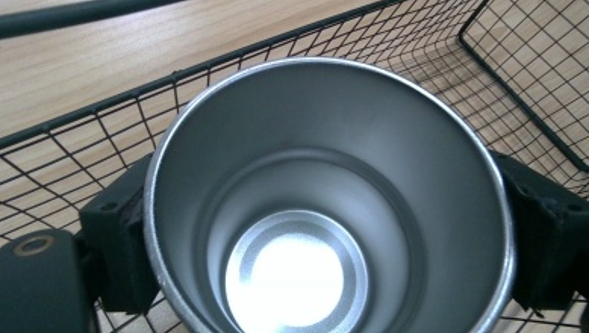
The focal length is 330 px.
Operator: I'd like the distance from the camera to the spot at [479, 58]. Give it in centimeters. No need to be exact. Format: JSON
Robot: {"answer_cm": 26}
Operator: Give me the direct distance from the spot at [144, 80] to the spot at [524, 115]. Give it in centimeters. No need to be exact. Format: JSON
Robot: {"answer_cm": 27}
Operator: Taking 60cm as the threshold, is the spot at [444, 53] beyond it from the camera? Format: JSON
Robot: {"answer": false}
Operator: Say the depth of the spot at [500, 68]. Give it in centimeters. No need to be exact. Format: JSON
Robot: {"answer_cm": 26}
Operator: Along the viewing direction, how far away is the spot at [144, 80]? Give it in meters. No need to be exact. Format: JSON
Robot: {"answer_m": 0.20}
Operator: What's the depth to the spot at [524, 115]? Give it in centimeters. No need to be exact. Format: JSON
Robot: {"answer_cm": 25}
